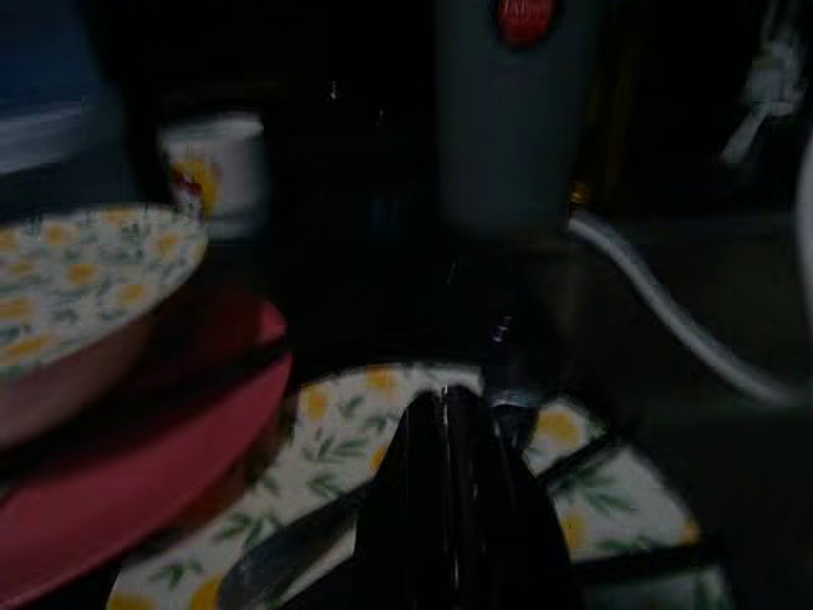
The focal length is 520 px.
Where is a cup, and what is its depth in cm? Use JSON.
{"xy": [216, 158], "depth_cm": 38.7}
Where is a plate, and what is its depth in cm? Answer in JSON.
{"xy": [83, 272], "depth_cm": 25.2}
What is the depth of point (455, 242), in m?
0.41
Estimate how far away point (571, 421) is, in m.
0.23
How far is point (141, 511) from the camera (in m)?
0.19
